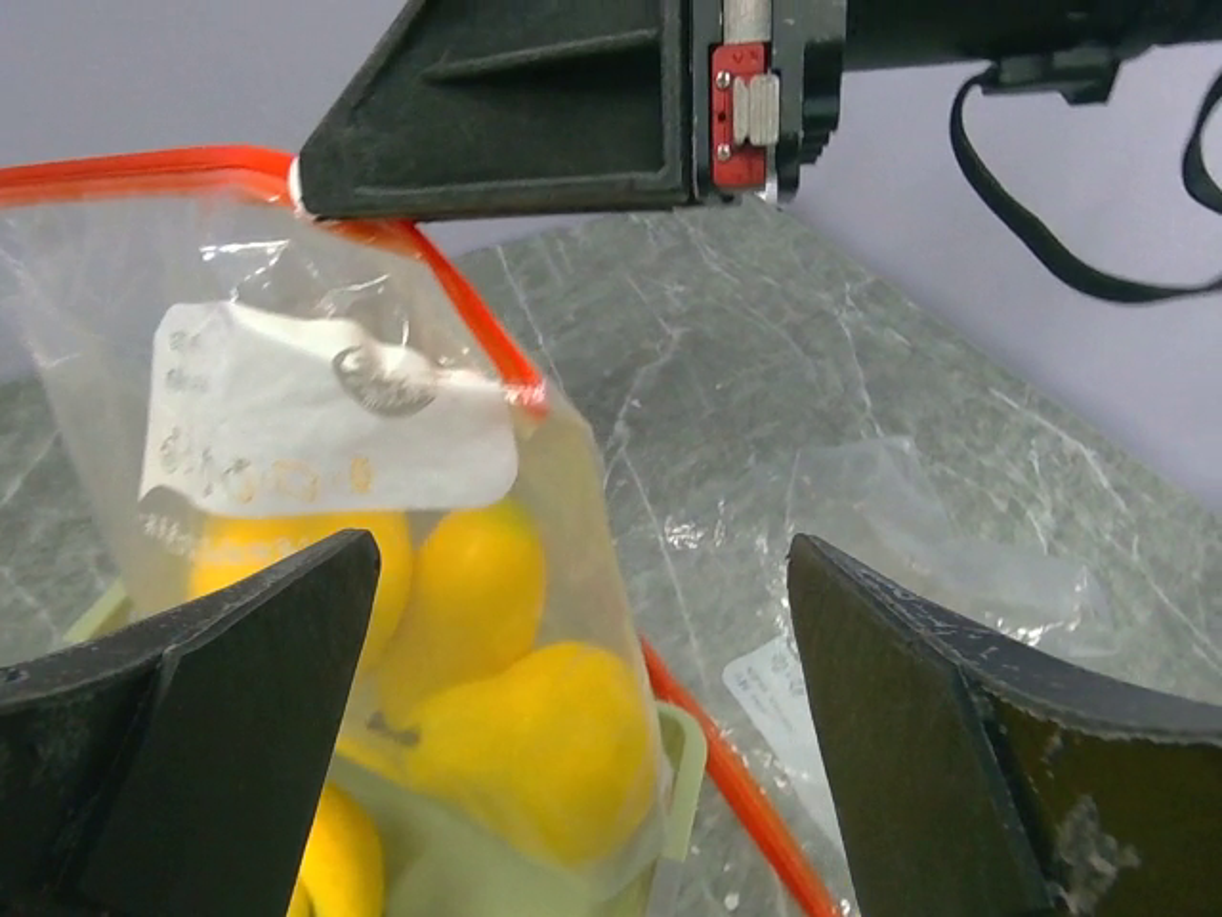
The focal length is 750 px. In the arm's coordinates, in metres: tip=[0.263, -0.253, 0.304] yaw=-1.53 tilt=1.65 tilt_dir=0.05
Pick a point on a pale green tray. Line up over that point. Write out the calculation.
Pale green tray: pixel (510, 889)
Where the gripper would land: below the image
Error right in the image ≈ -0.015 m
Error up in the image ≈ 0.014 m
Image right, in the arm's axes = (cos(yaw), sin(yaw)) = (cos(-1.53), sin(-1.53)) = (0.041, -0.999)
Image up, in the arm's axes = (-sin(yaw), cos(yaw)) = (0.999, 0.041)
Move = error right · image right + error up · image up = -0.015 · (0.041, -0.999) + 0.014 · (0.999, 0.041) = (0.013, 0.016) m
Goal = tip + move = (0.263, -0.253) + (0.013, 0.016) = (0.276, -0.237) m
Length of the move = √(0.013² + 0.016²) = 0.021 m
Lined up already (within 0.02 m)? 0.021 ≥ 0.02, so no
